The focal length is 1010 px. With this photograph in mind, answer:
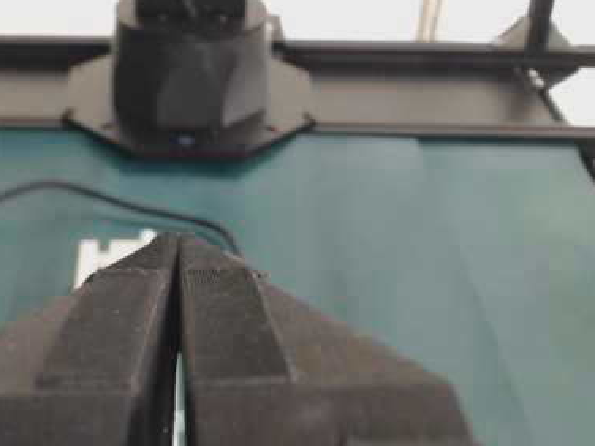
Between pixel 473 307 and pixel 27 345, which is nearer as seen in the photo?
pixel 27 345

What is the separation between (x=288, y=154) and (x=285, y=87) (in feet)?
0.288

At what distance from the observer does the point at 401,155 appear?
0.814 meters

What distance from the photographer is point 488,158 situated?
0.821 metres

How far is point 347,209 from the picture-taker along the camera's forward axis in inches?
29.07

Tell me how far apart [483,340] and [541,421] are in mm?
70

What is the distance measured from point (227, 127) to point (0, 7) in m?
0.639

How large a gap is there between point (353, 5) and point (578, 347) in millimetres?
841

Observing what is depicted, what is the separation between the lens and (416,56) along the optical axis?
97.6cm

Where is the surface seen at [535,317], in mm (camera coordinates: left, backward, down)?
(-149, -650, 59)

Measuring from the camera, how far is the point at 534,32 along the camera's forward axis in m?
1.020

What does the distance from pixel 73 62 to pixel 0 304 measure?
364 millimetres

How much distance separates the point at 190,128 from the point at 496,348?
296 millimetres

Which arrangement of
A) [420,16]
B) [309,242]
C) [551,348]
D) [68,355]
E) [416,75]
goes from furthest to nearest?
[420,16] > [416,75] > [309,242] > [551,348] > [68,355]

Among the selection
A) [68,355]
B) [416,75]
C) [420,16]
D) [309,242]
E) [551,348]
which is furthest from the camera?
[420,16]

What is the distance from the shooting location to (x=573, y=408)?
58.0 centimetres

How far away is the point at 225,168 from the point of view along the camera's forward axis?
77.5cm

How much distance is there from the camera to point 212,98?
0.771 m

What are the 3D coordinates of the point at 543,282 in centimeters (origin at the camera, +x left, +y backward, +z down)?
(-16.1, -68.2, 3.9)

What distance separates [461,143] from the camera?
840 mm

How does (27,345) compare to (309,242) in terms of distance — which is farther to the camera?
(309,242)

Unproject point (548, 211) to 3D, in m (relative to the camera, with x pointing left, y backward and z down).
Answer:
(-0.183, -0.760, -0.009)

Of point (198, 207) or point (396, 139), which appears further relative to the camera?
point (396, 139)
